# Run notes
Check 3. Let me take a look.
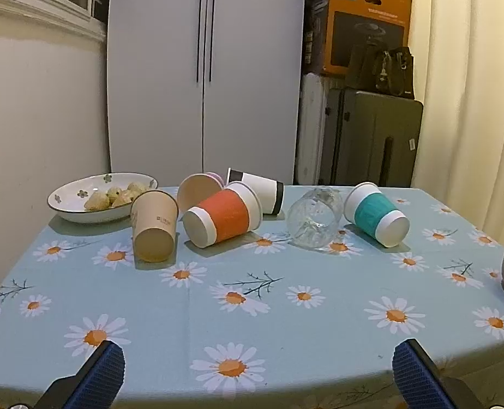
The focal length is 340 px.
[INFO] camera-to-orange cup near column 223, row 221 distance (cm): 43.3
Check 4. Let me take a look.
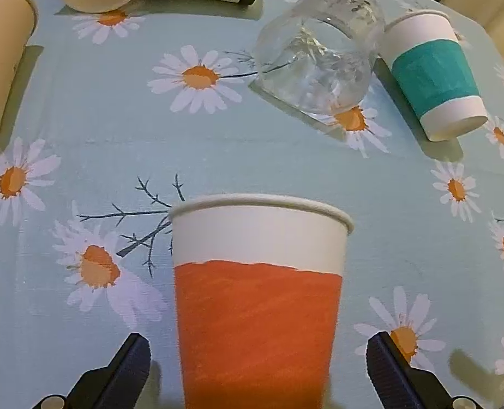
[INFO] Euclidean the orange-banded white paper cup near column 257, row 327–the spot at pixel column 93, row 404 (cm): 5.4
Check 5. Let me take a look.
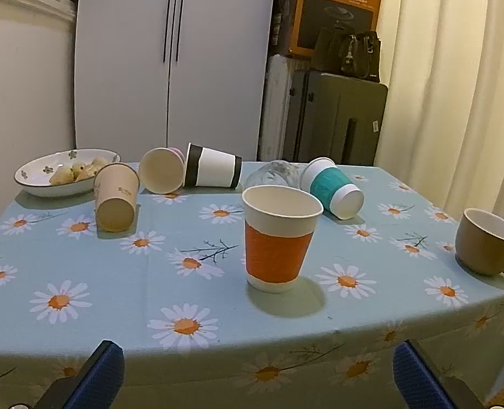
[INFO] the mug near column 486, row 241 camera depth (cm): 36.2
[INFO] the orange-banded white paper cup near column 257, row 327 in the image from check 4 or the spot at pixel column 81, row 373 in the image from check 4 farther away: spot at pixel column 81, row 373 in the image from check 4
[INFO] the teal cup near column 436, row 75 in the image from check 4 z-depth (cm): 20.3
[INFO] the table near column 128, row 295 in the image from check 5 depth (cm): 30.2
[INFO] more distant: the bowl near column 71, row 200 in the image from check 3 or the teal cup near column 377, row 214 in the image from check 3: bowl
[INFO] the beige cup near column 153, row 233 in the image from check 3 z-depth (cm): 38.7
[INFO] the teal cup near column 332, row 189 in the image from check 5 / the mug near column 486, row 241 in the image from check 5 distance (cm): 23.7
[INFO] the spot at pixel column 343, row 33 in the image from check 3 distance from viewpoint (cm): 137.4
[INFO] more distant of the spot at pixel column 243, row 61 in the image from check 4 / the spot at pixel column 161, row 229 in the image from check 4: spot at pixel column 243, row 61 in the image from check 4
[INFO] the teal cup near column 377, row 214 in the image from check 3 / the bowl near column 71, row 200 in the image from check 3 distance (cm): 53.2
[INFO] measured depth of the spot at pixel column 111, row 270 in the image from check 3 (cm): 38.4
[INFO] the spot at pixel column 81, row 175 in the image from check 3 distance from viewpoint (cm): 135.6
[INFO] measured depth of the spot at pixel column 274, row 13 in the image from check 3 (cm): 155.2
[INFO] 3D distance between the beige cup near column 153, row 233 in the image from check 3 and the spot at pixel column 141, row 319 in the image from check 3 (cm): 11.6
